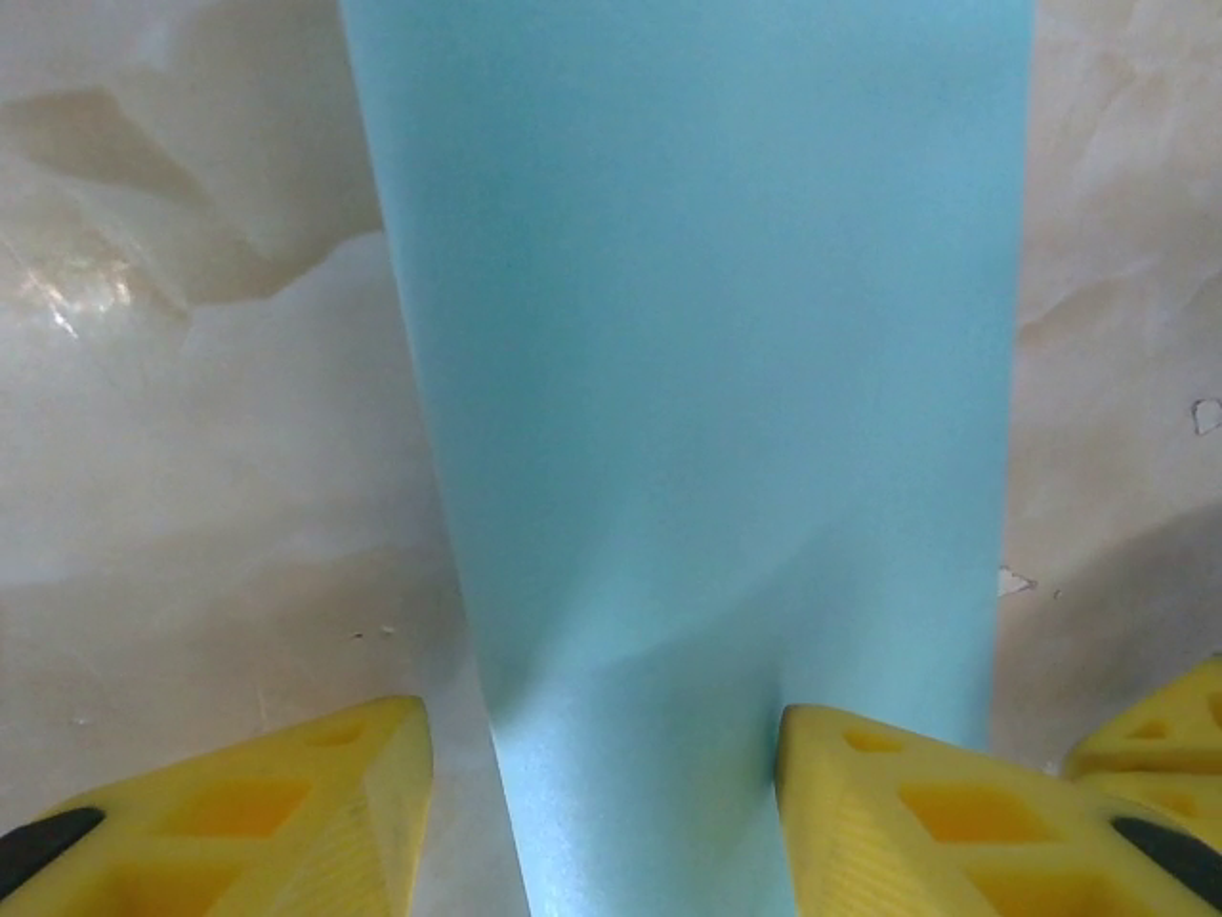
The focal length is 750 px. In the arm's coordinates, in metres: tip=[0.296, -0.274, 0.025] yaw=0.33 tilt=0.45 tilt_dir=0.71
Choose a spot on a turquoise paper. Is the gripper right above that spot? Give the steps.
Turquoise paper: pixel (707, 237)
Going straight down, the gripper lands at: (590, 718)
Gap right in the picture ≈ 0.015 m
Gap up in the picture ≈ 0.059 m
Picture right, in the arm's axes = (cos(yaw), sin(yaw)) = (cos(0.33), sin(0.33)) = (0.946, 0.324)
Picture up, in the arm's axes = (-sin(yaw), cos(yaw)) = (-0.324, 0.946)
Move = gap right * picture right + gap up * picture up = 0.015 * (0.946, 0.324) + 0.059 * (-0.324, 0.946) = (-0.005, 0.061) m
New position = tip + move = (0.296, -0.274) + (-0.005, 0.061) = (0.291, -0.213) m
Length of the move = sqrt((-0.005)^2 + 0.061^2) = 0.061 m
Lined up (within 0.02 m)? 0.061 >= 0.02, so no
